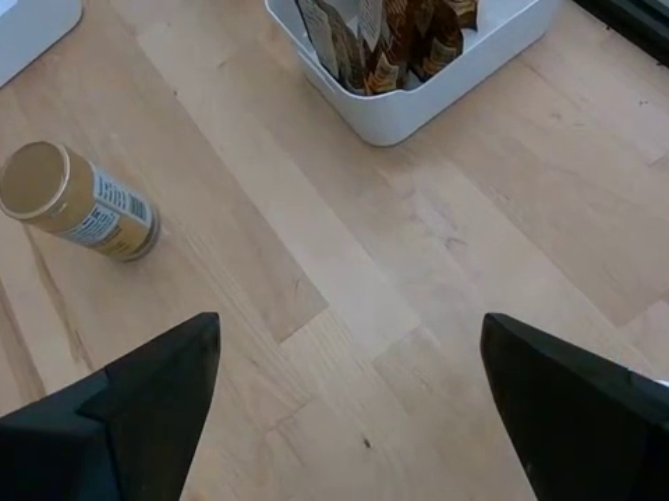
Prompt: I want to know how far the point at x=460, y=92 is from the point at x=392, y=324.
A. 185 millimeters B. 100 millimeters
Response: A

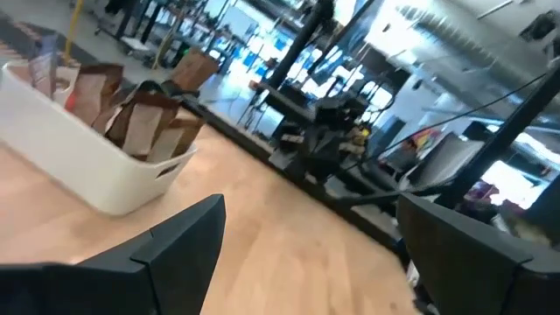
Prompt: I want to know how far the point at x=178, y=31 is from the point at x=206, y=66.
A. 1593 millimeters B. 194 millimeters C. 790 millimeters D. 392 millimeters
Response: A

